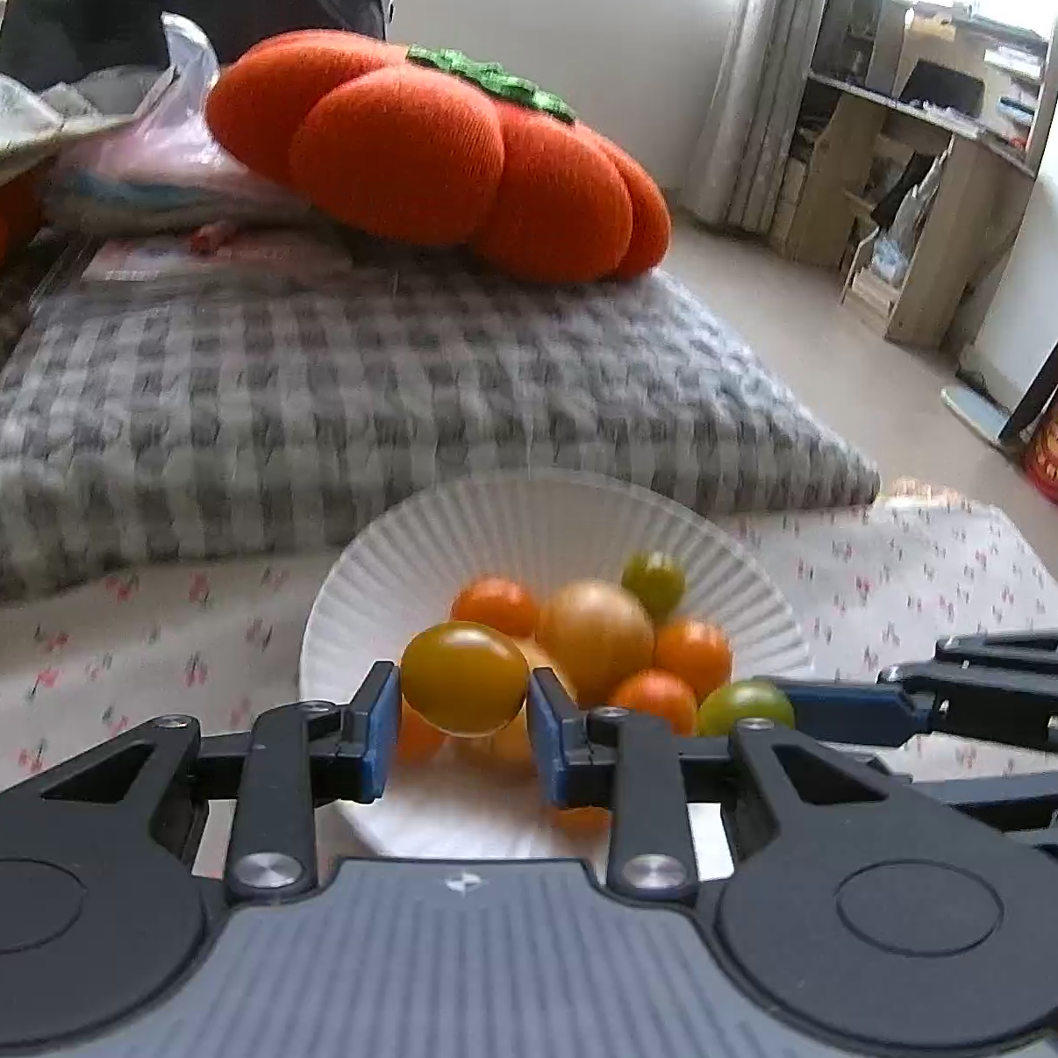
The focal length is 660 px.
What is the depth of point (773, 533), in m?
0.364
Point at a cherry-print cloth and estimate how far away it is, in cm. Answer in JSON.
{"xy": [21, 688], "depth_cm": 24.5}
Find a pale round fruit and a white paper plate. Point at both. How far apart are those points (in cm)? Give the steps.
Pale round fruit: pixel (596, 628), depth ≈ 25.1 cm
White paper plate: pixel (547, 529), depth ≈ 30.9 cm
Offset in the image plane ≈ 4.1 cm
Depth offset = 30.9 − 25.1 = 5.8 cm
Distance = √(offset in the image plane² + depth offset²) = √(4.1² + 5.8²) = 7.1 cm
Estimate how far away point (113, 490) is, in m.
0.278
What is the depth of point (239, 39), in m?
0.675
